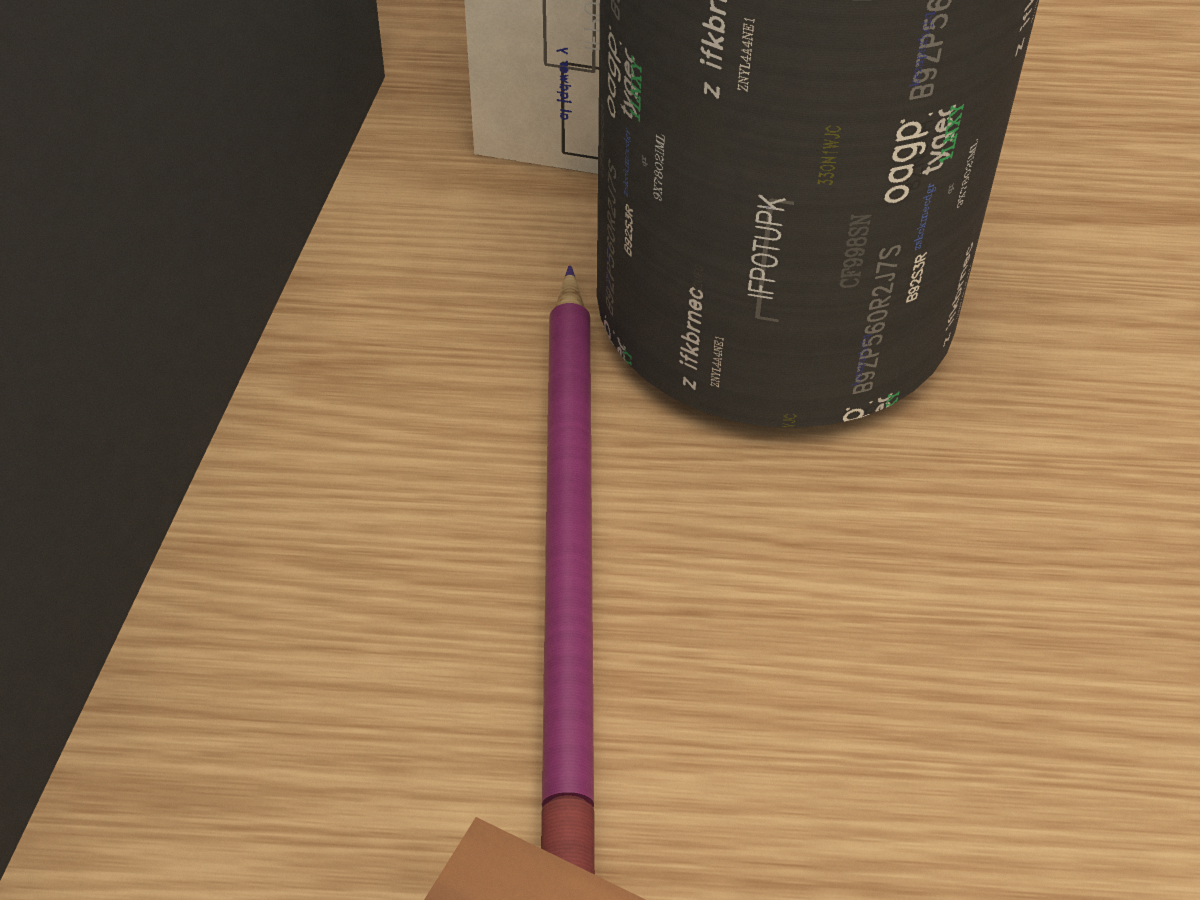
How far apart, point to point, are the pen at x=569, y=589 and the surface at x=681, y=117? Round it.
Around 3 inches.
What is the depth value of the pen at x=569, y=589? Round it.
Estimated at 10 inches.
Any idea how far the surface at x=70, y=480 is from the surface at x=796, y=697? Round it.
Roughly 5 inches in a straight line.
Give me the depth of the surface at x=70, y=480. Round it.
Roughly 9 inches.
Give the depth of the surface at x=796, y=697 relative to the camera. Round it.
Roughly 10 inches.
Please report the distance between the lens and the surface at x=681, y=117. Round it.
The surface at x=681, y=117 sits about 10 inches away.
